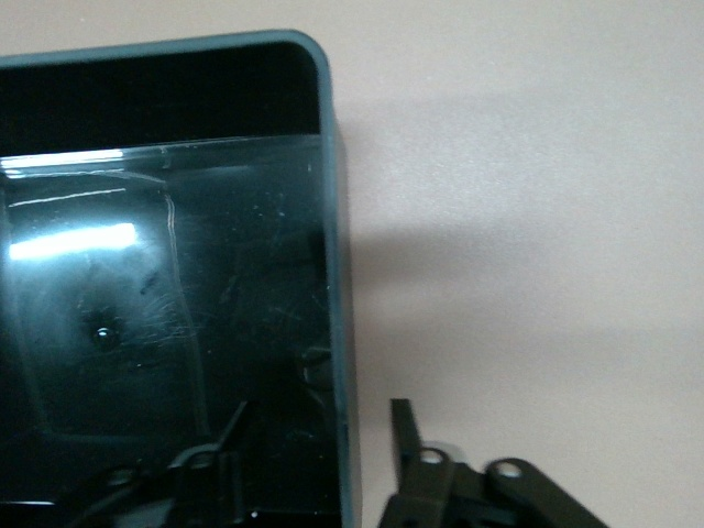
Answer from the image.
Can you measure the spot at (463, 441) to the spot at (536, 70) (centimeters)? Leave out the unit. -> 21
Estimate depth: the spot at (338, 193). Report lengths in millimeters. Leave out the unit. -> 137
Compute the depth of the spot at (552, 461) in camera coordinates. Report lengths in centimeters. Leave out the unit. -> 24
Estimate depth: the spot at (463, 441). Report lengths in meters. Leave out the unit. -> 0.25
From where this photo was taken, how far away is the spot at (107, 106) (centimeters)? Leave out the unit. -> 17
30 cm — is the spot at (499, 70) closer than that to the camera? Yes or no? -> yes
